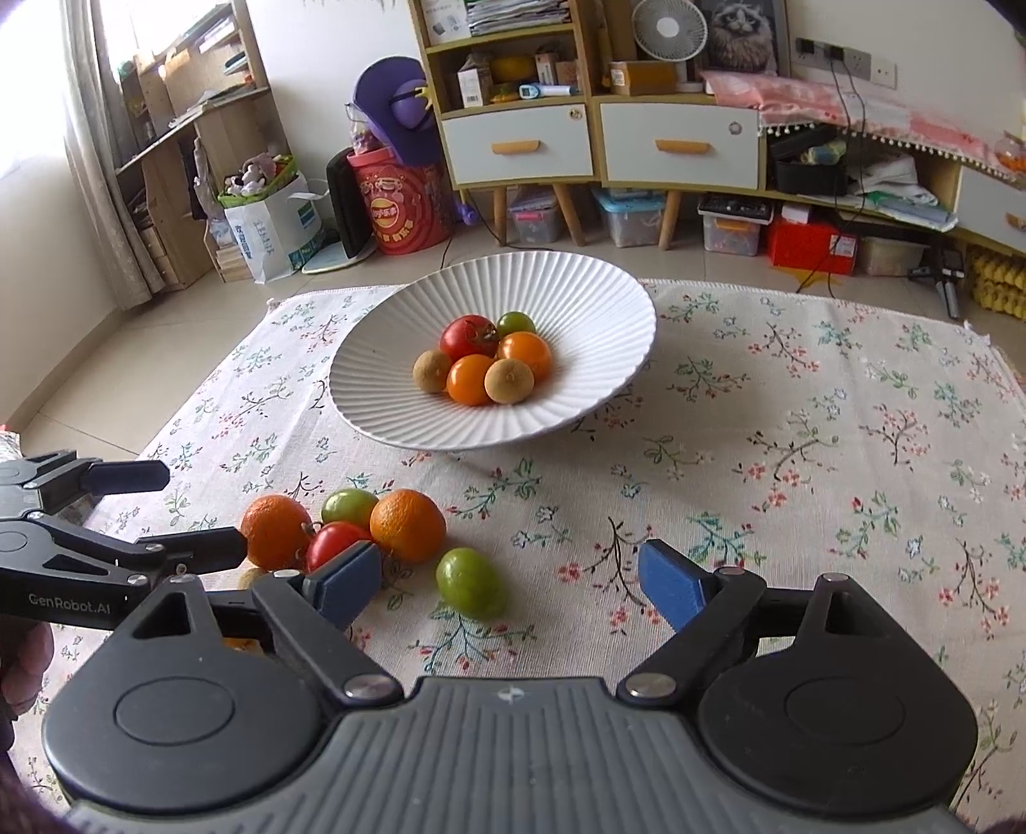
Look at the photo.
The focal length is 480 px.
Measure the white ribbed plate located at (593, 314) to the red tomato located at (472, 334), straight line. It's about 81 millimetres.
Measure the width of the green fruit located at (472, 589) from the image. About 25 millimetres across.
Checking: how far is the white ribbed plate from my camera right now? Depth: 302 millimetres.
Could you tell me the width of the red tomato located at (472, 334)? 37 millimetres, roughly.
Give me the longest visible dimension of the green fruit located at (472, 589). close to 35 millimetres
